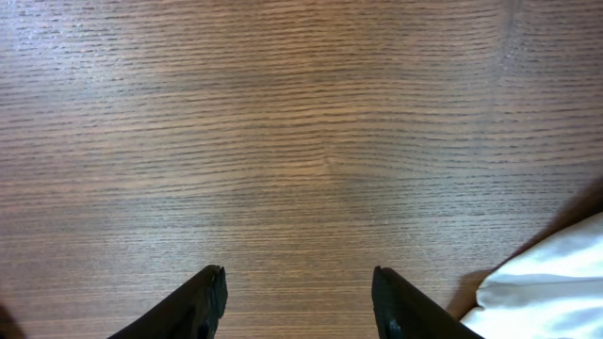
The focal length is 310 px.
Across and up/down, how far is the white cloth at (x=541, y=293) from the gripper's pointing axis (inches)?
right by 5.3, down by 2.5
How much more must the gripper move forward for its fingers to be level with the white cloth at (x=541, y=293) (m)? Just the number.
0.054
